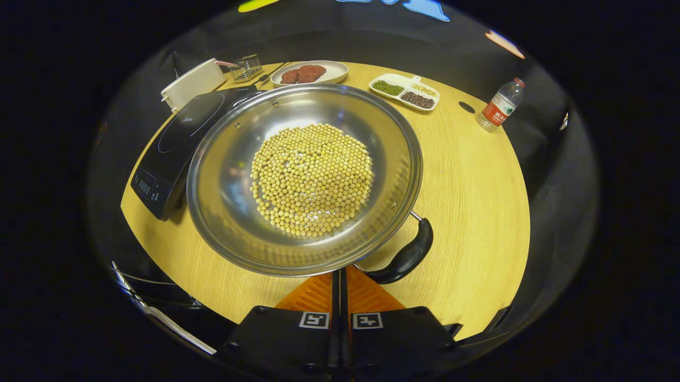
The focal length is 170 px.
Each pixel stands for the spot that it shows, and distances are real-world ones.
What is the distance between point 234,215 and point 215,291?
0.475 feet

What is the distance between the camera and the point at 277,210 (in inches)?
7.34

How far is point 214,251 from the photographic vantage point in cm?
18.2

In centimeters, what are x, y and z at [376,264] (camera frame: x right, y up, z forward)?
(4.2, -9.4, 18.4)

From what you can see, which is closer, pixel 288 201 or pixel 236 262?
pixel 236 262

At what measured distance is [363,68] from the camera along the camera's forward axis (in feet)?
1.280

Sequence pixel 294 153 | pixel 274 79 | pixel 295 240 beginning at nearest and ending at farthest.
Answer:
1. pixel 295 240
2. pixel 294 153
3. pixel 274 79

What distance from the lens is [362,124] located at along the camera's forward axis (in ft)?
0.668

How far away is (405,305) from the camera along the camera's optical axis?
16.3 cm

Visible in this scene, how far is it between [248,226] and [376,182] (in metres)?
0.155

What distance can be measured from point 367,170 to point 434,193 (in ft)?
0.377

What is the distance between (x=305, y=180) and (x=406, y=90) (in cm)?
34.3

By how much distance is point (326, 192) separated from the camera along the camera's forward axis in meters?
0.191

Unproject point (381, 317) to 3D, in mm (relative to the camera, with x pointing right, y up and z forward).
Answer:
(20, -69, 63)

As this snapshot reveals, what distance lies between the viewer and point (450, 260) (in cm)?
18.4

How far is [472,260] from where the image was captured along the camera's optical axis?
180 millimetres

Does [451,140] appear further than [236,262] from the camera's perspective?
Yes

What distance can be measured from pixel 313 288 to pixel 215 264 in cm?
18.0

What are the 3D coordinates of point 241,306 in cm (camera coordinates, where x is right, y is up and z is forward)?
(-13.4, -17.1, 15.3)

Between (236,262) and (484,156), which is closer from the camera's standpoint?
(236,262)

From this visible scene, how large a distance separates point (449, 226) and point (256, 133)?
316 mm

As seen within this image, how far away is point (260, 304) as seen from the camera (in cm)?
15.7

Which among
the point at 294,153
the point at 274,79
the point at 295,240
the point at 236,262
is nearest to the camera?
the point at 236,262
